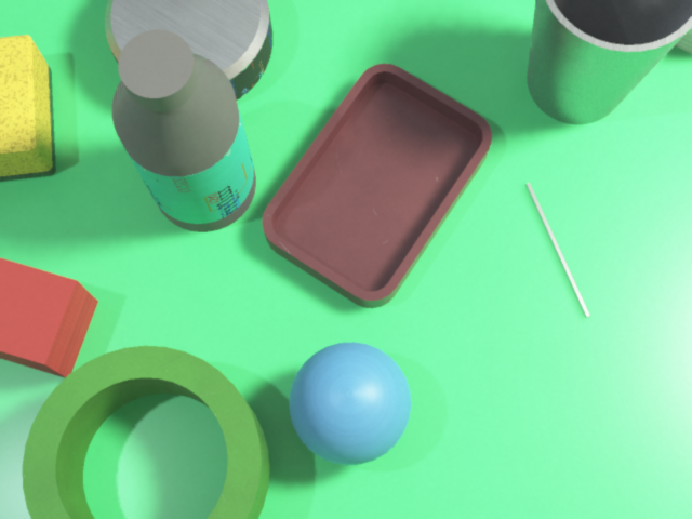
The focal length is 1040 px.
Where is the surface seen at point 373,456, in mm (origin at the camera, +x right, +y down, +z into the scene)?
(12, 89, 469)

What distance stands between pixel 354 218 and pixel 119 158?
0.129m

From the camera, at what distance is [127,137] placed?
442mm

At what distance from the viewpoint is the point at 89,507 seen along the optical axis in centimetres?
49.8

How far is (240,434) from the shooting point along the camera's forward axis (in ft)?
1.508

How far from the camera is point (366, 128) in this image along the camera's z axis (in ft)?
1.797

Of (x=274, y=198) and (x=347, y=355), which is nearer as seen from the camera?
(x=347, y=355)

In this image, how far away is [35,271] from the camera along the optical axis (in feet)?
1.599

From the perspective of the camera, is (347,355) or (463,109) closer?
(347,355)

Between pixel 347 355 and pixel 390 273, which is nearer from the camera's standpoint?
pixel 347 355

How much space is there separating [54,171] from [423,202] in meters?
0.193

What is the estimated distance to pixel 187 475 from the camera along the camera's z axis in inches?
19.77

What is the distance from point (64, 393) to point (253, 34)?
202mm

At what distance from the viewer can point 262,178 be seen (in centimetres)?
54.4

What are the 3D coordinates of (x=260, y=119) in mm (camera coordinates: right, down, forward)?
(-46, -75, 553)

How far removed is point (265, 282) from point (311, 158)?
6.8 centimetres

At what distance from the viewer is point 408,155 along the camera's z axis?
543mm

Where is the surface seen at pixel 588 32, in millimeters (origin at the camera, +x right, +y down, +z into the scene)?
(130, -121, 555)

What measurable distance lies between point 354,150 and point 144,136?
0.462ft

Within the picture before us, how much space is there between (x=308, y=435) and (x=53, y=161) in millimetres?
203

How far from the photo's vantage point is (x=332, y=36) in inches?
22.28
